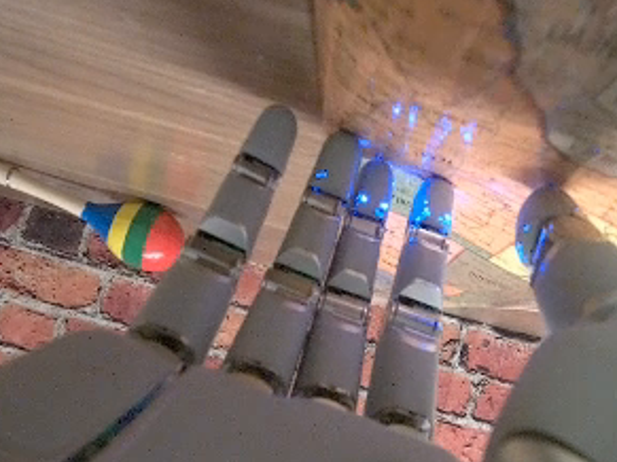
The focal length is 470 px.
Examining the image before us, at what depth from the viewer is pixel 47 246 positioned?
771 mm

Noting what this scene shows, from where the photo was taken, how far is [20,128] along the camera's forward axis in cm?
32.8

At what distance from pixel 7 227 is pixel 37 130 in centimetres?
53.8

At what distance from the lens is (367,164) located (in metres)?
0.157

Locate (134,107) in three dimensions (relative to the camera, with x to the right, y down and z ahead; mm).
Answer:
(-75, -49, 229)

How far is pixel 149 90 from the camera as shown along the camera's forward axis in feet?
0.672

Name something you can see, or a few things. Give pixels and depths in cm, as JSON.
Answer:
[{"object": "maraca", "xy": [136, 234], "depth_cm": 44.2}]

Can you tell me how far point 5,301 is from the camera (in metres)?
0.757

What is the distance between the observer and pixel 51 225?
30.56 inches

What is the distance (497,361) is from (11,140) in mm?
658

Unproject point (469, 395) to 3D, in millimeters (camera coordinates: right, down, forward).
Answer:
(257, 240, 697)

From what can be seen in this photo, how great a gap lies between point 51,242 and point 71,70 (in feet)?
2.085

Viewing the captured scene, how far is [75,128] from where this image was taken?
0.958 ft

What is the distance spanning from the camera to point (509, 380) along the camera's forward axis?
0.699m
